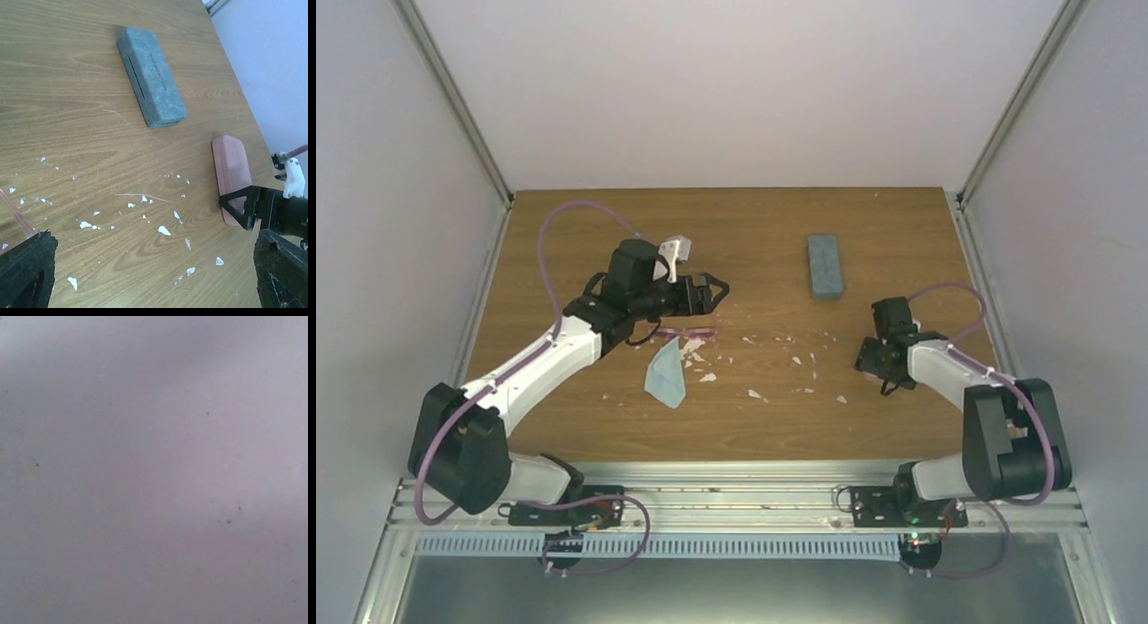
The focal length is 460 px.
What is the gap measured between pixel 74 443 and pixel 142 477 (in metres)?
0.011

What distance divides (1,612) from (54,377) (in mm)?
35

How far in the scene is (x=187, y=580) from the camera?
66mm

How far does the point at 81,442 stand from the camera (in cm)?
6.7

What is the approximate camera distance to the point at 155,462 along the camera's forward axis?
6.6 cm

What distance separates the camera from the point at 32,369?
0.067 metres

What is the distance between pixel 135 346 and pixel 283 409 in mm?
23

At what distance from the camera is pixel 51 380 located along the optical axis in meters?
0.067

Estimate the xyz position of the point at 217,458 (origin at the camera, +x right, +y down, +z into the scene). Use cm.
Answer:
(0.9, -0.2, 6.6)

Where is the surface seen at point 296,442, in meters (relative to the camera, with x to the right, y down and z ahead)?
(0.021, -0.004, 0.065)

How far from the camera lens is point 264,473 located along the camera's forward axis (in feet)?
0.214

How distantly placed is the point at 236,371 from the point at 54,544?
0.036 meters

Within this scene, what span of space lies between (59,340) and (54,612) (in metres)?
0.039

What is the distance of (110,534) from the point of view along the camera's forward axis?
67 mm

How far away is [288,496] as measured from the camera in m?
0.065

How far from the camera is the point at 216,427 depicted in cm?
6.6

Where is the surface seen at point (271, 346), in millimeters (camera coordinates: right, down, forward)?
(17, -17, 65)

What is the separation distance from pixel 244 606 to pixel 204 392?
0.032 metres
